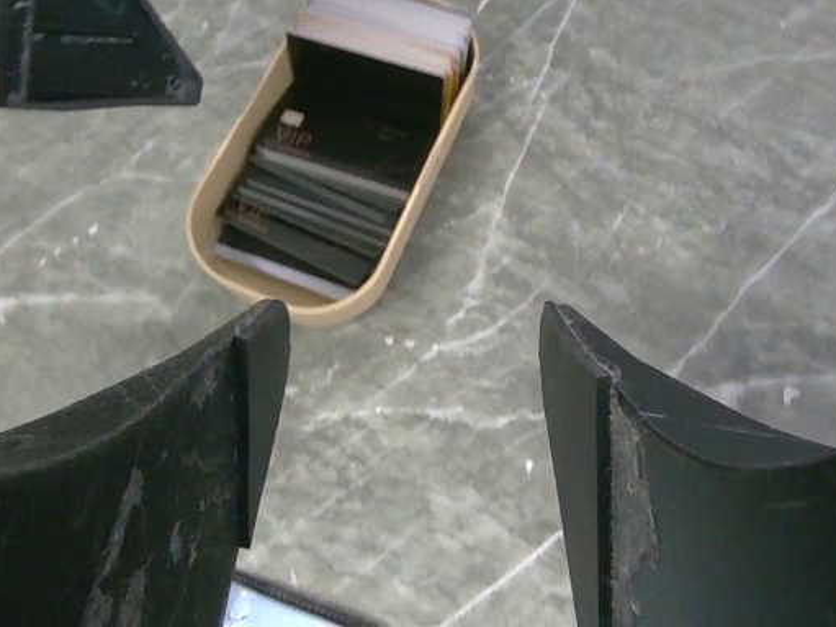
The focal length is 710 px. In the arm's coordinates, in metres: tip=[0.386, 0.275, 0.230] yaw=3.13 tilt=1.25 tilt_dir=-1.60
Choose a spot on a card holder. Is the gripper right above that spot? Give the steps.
Card holder: at (318, 311)
Where the gripper would land: (414, 432)
Offset right in the picture ≈ -0.049 m
Offset up in the picture ≈ 0.055 m
Picture right, in the arm's axes = (cos(yaw), sin(yaw)) = (cos(3.13), sin(3.13)) = (-1.000, 0.012)
Picture up, in the arm's axes = (-sin(yaw), cos(yaw)) = (-0.012, -1.000)
Move = offset right * picture right + offset up * picture up = -0.049 * (-1.000, 0.012) + 0.055 * (-0.012, -1.000) = (0.048, -0.056) m
Goal = tip + move = (0.386, 0.275) + (0.048, -0.056) = (0.434, 0.219) m
Length of the move = sqrt(0.048^2 + (-0.056)^2) = 0.074 m
Lined up (within 0.02 m)? 0.074 >= 0.02, so no
